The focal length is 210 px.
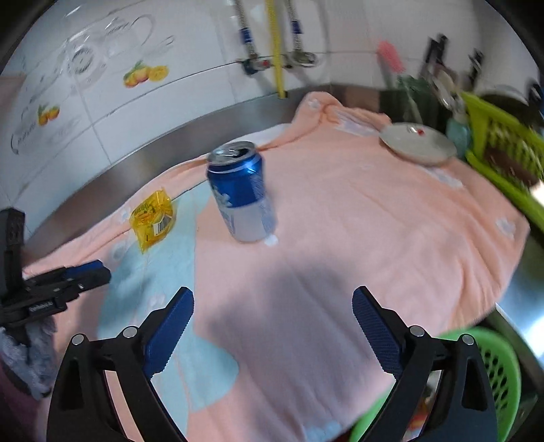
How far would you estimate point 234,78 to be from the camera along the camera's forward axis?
38.9 cm

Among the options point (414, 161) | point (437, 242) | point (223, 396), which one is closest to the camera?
point (223, 396)

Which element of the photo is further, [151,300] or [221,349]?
[151,300]

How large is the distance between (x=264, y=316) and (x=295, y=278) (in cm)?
5.2

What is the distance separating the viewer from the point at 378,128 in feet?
1.383

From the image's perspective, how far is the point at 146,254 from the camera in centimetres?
29.0

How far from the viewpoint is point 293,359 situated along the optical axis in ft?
0.518

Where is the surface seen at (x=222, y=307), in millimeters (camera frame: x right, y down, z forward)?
(-52, 81, 208)

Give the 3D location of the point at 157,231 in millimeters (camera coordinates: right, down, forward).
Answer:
(-173, 0, 285)

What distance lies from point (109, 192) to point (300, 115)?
484mm

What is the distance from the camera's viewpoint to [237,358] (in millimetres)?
166

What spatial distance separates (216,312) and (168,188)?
29.7 cm

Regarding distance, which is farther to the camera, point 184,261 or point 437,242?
point 184,261

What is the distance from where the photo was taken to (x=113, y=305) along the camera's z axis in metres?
0.227

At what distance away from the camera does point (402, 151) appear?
336 mm

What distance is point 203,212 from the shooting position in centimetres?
33.4

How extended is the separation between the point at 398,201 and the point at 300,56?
0.423 metres

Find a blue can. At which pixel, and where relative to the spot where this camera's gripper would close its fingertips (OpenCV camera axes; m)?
(242, 192), offset (-0.030, -0.076, 0.078)

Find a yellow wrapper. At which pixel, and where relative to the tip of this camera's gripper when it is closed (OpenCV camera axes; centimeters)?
[152, 220], offset (-18.0, -5.3, 15.2)

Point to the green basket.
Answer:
[500,371]
